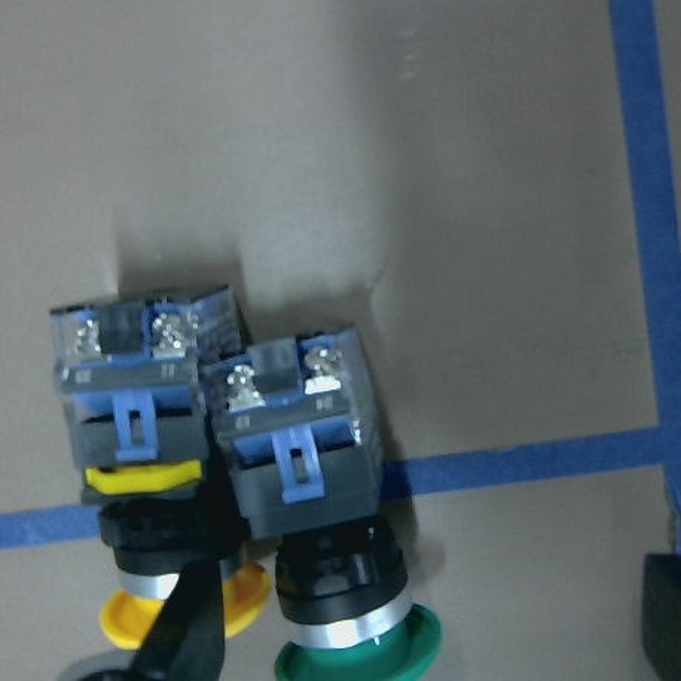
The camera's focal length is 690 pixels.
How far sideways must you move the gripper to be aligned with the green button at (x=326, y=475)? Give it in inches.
left 0.9
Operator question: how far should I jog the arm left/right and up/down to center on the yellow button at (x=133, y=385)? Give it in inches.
left 2.4; up 1.9
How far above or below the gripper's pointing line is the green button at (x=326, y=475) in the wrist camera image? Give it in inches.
up 1.1
